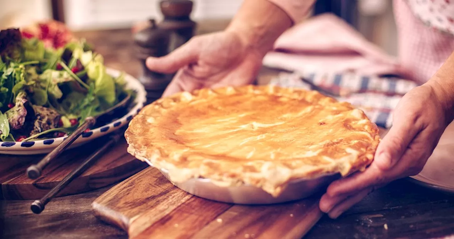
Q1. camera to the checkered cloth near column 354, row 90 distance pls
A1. approx. 32.7 inches

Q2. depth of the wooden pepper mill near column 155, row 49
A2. approx. 30.1 inches

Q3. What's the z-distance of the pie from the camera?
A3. approx. 22.8 inches

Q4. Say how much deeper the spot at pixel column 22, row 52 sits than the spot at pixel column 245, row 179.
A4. approx. 6.7 inches

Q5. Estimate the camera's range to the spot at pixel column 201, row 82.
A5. approx. 29.5 inches

